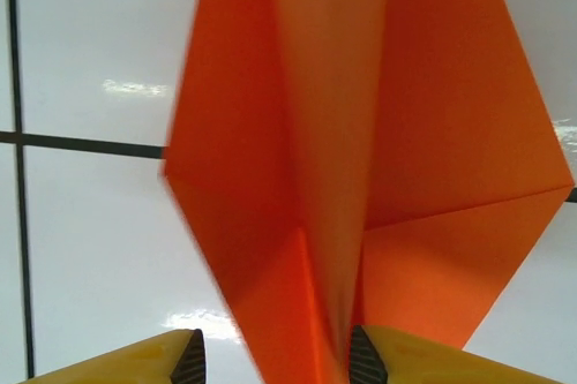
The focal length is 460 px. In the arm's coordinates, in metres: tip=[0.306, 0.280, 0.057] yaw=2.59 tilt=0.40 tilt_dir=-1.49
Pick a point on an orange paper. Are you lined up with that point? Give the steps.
Orange paper: pixel (366, 171)
Going straight down, the gripper lands at: (312, 277)
Error right in the picture ≈ 0.016 m
Error up in the picture ≈ 0.033 m
Picture right, in the arm's axes = (cos(yaw), sin(yaw)) = (cos(2.59), sin(2.59)) = (-0.852, 0.524)
Picture up, in the arm's axes = (-sin(yaw), cos(yaw)) = (-0.524, -0.852)
Move = error right × picture right + error up × picture up = 0.016 × (-0.852, 0.524) + 0.033 × (-0.524, -0.852) = (-0.031, -0.020) m
Target = tip + move = (0.306, 0.280) + (-0.031, -0.020) = (0.275, 0.260) m
Length of the move = √((-0.031)² + (-0.020)²) = 0.037 m
Lined up (within 0.02 m)? 0.037 ≥ 0.02, so no
